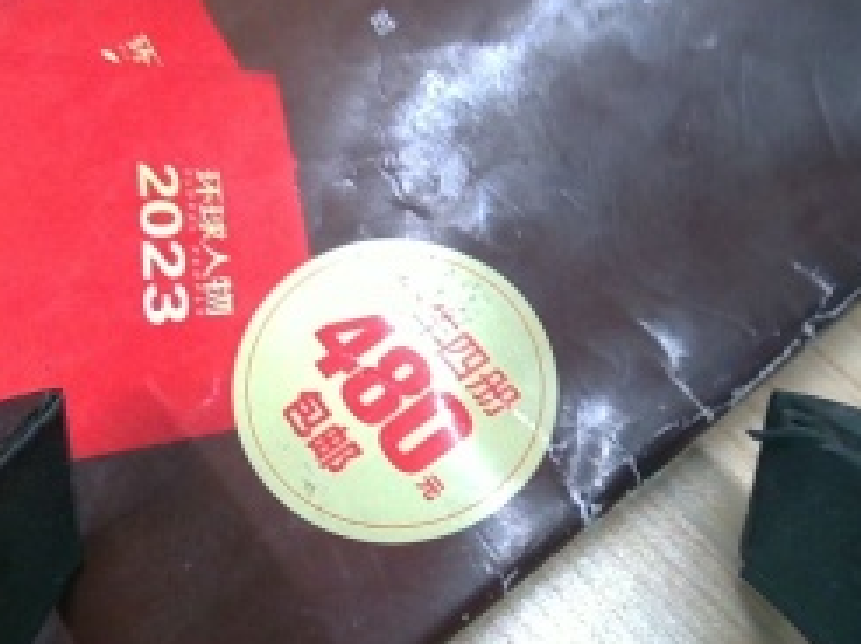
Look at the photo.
> The round yellow sticker is how far from the camera?
103 millimetres
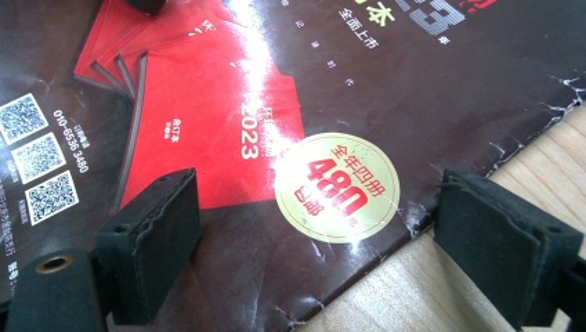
> The round yellow sticker is how far from the camera?
107 millimetres
